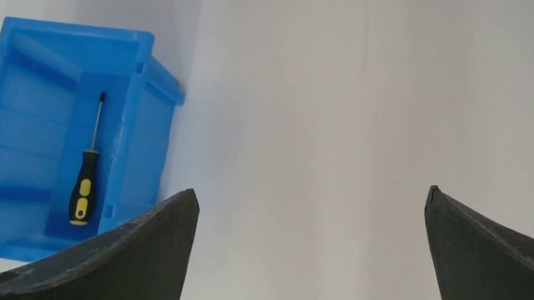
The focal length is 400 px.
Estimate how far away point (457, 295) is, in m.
0.12
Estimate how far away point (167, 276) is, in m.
0.12
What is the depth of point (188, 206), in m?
0.14
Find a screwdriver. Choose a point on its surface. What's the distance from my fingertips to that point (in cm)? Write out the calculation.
Where the fingertips would meet: pixel (309, 198), depth ~ 14.9 cm
Screwdriver: pixel (84, 193), depth ~ 45.0 cm
Forward = object depth - fingertip depth = 45.0 - 14.9 = 30.1 cm
Right of the fingertips ~ -25.7 cm
Down from the fingertips ~ 3.0 cm
Straight-line distance = sqrt(forward**2 + right**2 + down**2) = sqrt(30.1**2 + (-25.7)**2 + 3.0**2) = 39.7 cm
